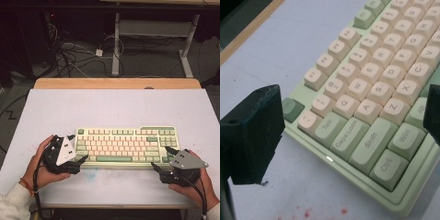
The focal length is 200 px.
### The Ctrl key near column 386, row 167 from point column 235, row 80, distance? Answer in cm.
28.3

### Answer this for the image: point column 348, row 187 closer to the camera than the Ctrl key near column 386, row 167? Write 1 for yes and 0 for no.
0

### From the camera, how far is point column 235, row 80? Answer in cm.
32.2

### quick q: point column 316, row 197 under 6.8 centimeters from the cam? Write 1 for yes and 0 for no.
0

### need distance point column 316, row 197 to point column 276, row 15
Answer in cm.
34.5

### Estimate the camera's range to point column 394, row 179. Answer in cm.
12.3

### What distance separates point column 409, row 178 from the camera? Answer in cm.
12.3

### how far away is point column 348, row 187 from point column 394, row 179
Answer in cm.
4.8

